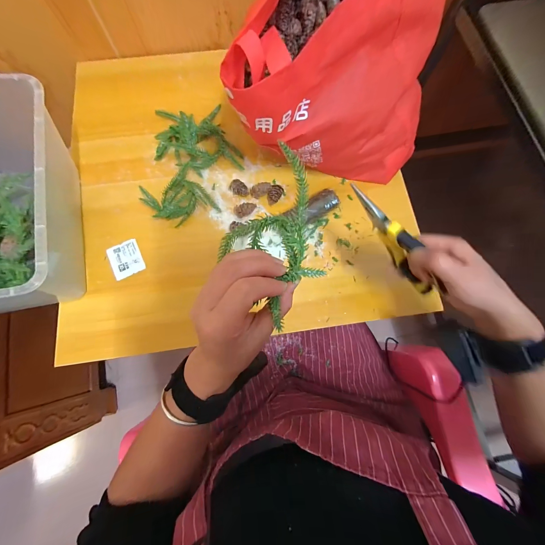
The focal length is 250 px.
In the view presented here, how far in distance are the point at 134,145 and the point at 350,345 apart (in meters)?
0.53

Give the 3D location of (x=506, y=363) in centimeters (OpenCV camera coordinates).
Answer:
(24.9, 9.7, 26.5)

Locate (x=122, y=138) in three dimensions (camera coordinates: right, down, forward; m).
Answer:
(-0.282, -0.252, 0.468)

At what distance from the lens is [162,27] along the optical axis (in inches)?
19.34

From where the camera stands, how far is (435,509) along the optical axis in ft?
0.58

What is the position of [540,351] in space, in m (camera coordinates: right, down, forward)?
(0.264, 0.078, 0.247)

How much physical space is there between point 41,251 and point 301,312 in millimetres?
334

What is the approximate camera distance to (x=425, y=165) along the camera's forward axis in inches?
29.17

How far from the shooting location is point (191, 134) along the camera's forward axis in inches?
16.85

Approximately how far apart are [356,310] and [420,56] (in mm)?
366

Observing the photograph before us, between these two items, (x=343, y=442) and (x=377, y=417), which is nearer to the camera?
(x=343, y=442)

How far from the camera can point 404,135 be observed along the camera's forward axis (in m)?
0.41

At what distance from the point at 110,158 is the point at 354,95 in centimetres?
42.7

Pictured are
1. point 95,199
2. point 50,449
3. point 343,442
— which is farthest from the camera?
point 50,449

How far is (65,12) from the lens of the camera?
17.72 inches

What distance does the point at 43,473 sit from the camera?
1.03 m

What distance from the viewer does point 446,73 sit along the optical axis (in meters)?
0.61

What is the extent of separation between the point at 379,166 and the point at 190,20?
47.0 cm

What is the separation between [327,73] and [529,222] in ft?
1.61

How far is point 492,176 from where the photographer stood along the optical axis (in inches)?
21.48

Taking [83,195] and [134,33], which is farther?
[134,33]

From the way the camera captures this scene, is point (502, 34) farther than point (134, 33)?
Yes

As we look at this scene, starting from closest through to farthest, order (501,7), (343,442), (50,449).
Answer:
(343,442) < (501,7) < (50,449)
